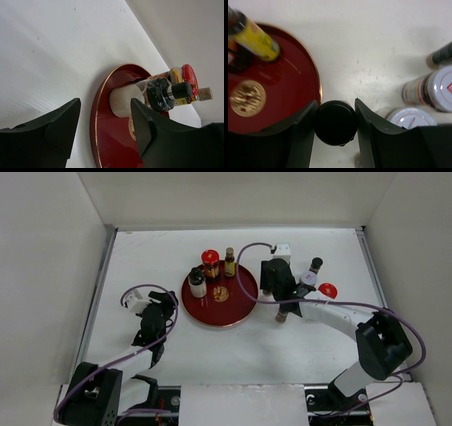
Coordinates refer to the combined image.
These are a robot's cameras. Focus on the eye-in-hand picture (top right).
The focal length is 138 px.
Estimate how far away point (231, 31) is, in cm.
17.6
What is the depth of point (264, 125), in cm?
25.9
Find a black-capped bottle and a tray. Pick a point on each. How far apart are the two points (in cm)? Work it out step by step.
Black-capped bottle: at (334, 122), depth ≈ 12.0 cm
Tray: at (287, 77), depth ≈ 27.4 cm
Offset in the image plane ≈ 11.2 cm
Depth offset = 27.4 − 12.0 = 15.4 cm
Distance = √(offset in the image plane² + depth offset²) = √(11.2² + 15.4²) = 19.0 cm
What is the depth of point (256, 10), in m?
0.304
